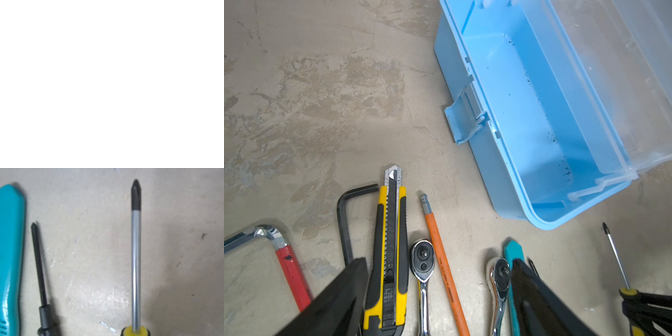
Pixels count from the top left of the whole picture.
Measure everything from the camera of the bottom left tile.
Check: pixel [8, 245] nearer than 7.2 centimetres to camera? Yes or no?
no
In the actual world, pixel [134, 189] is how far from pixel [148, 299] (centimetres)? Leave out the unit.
7.5
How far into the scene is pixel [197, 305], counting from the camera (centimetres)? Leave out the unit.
9.8
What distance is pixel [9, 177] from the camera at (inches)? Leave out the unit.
5.6
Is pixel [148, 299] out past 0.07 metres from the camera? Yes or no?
yes
